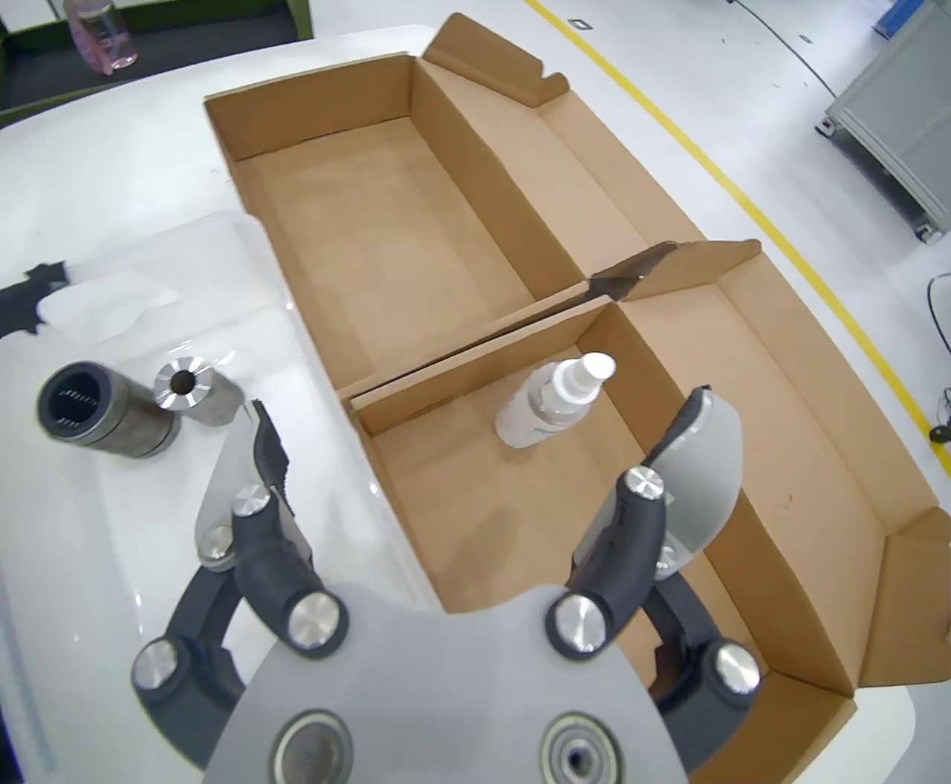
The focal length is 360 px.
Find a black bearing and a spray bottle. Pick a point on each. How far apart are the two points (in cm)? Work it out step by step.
Black bearing: pixel (105, 411), depth ≈ 20.1 cm
Spray bottle: pixel (552, 402), depth ≈ 19.4 cm
Gap across the image ≈ 26.0 cm
Depth gap = 20.1 − 19.4 = 0.7 cm
Total distance = √(gap across the image² + depth gap²) = √(26.0² + 0.7²) = 26.0 cm
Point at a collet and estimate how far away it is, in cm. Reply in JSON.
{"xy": [195, 385], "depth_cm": 23.0}
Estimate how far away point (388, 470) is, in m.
0.272
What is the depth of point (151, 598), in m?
0.226
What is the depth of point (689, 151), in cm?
143.4
